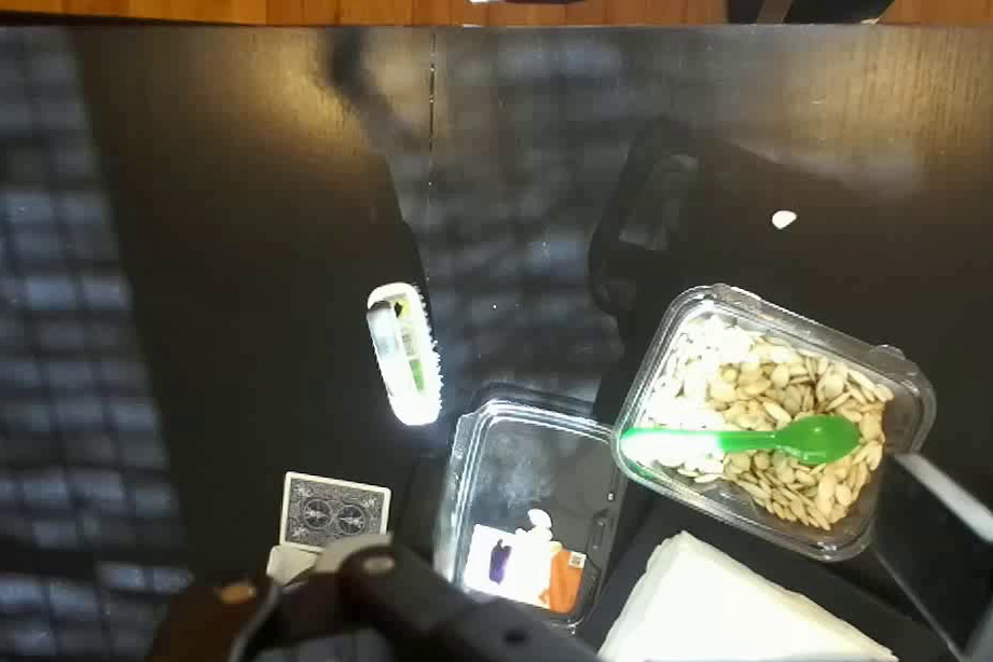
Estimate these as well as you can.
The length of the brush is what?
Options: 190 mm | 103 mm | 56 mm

103 mm

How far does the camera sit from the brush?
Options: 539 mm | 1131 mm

539 mm

